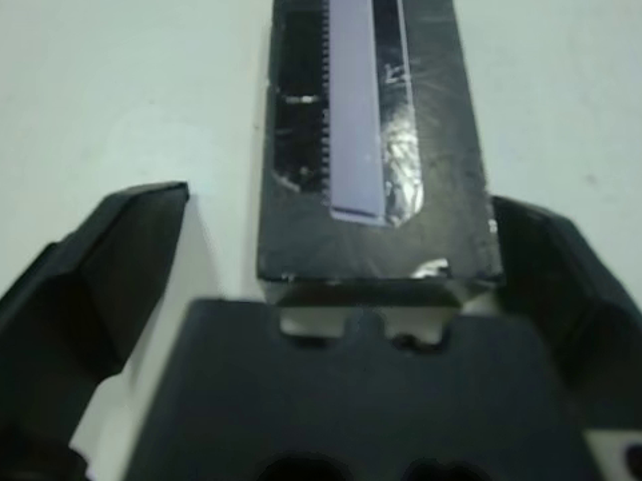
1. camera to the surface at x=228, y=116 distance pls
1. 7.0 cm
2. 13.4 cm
2.
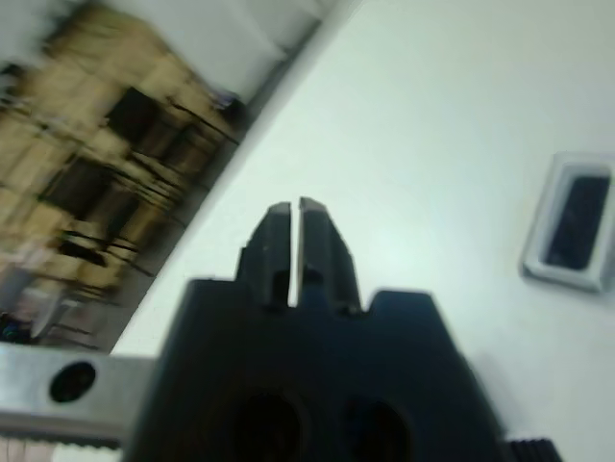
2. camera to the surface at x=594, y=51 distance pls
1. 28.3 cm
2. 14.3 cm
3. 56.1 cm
1.
